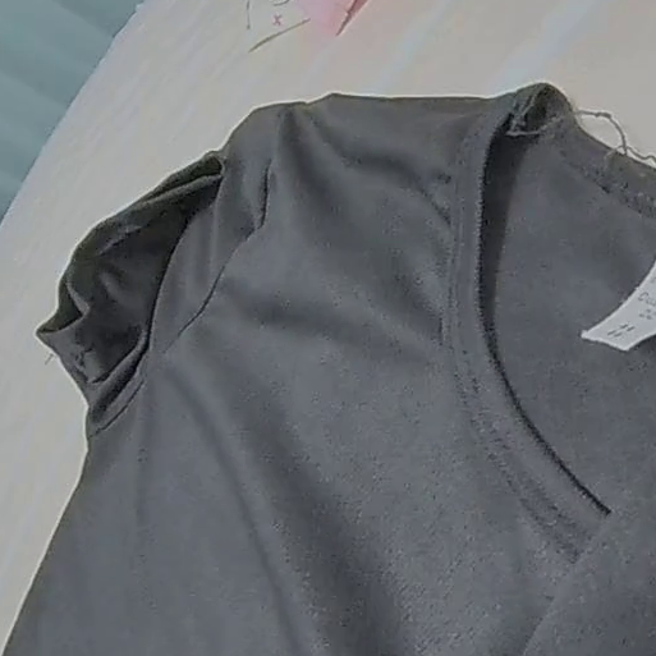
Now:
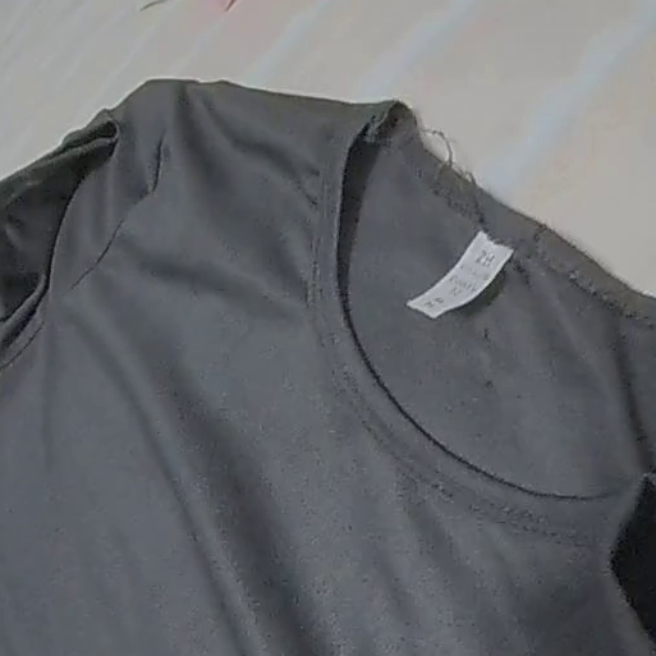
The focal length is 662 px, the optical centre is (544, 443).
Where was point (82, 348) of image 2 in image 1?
[179, 410]
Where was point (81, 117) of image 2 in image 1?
[186, 159]
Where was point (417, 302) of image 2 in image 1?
[595, 332]
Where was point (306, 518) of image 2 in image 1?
[441, 634]
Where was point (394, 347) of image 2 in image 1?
[562, 394]
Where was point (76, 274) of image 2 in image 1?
[176, 327]
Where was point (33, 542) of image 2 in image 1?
[121, 632]
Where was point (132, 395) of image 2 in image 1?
[230, 464]
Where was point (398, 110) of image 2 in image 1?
[547, 95]
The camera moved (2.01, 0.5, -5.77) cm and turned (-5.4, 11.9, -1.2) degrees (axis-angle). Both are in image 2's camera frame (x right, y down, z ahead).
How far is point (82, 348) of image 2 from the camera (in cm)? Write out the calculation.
In image 1: (179, 410)
Lens distortion: too large to triangulate
Depth ≈ 26.1 cm
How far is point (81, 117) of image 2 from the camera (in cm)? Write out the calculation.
In image 1: (186, 159)
Lens distortion: too large to triangulate
Depth ≈ 33.6 cm
